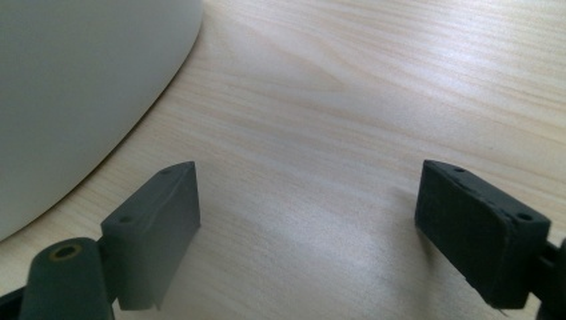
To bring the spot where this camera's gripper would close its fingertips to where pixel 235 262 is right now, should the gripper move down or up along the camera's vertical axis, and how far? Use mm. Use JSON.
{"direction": "down", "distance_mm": 29}

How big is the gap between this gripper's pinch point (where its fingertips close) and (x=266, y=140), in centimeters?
2.9

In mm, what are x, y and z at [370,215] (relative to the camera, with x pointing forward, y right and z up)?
(113, 35, -21)

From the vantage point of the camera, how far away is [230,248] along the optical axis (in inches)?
4.26

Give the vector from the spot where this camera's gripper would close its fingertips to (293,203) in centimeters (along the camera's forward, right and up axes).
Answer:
(0.3, -0.5, -0.9)

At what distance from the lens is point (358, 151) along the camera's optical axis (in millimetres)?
126

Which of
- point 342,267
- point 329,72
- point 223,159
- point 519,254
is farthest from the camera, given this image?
point 329,72

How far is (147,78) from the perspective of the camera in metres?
0.143

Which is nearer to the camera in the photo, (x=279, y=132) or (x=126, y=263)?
(x=126, y=263)

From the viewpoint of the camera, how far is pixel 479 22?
0.535 ft

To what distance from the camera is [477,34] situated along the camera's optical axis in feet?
0.520

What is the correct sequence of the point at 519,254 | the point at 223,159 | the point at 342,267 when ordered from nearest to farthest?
the point at 519,254, the point at 342,267, the point at 223,159

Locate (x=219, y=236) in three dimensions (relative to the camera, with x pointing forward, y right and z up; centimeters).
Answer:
(11.0, -2.4, -2.9)

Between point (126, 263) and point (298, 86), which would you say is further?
point (298, 86)

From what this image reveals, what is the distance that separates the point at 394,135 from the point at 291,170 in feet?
0.161

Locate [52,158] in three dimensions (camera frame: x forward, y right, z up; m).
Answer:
(0.117, -0.093, 0.001)

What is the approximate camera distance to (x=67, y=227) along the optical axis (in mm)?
116

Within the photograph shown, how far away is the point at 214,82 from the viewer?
0.476 feet

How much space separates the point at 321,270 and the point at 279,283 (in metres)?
0.016

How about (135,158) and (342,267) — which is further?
(135,158)

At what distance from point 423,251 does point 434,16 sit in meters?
0.136

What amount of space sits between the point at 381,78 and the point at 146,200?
121 millimetres

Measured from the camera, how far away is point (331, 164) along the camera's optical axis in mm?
123

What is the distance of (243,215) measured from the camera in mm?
114

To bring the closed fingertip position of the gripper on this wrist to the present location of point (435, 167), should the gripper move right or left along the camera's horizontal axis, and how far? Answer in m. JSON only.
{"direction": "right", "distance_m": 0.037}

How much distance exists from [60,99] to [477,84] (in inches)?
7.20

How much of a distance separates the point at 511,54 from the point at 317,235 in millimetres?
142
